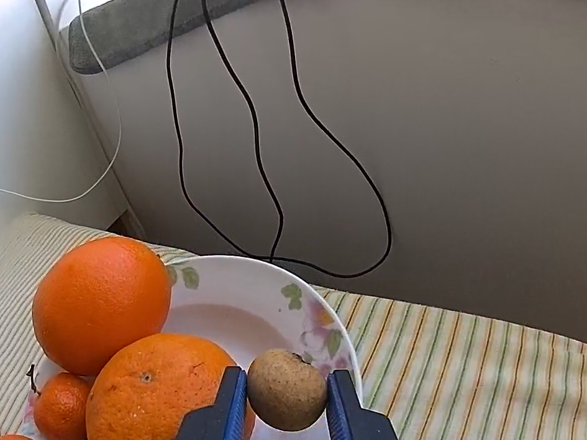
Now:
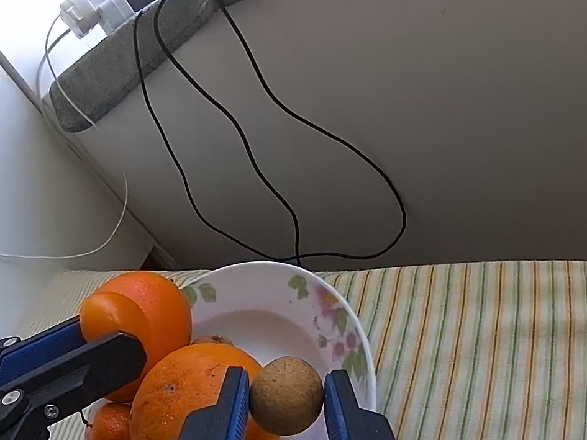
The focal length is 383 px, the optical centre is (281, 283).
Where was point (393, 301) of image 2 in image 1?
[380, 333]
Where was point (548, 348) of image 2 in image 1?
[522, 412]
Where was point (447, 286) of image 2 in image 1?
[436, 331]
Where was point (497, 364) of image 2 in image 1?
[472, 417]
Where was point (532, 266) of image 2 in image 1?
[520, 331]
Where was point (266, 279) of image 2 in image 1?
[256, 279]
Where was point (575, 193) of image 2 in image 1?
[562, 267]
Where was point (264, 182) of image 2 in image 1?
[262, 175]
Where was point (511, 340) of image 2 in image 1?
[489, 397]
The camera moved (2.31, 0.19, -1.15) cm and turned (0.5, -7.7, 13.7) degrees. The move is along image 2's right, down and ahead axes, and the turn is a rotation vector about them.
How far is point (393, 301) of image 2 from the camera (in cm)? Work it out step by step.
Same point in image 1: (380, 333)
Lens distortion: small
With the camera's turn undone = (380, 333) rotated by (-0.5, 7.7, -13.7) degrees = (447, 306)
Parallax in x = 447 - 393 = 54 px
Pixels from centre = 447 - 281 = 166 px
Depth = (focal length * move right - pixels from centre * move ahead) / parallax = (383 * 2.31 - 166 * (-1.15)) / 54 = (884.73 - (-190.9)) / 54 = 1075.63 / 54 = 19.9 cm
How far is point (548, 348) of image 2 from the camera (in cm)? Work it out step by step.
Same point in image 1: (522, 412)
Lens distortion: too large to triangulate
Depth ≈ 14.3 cm
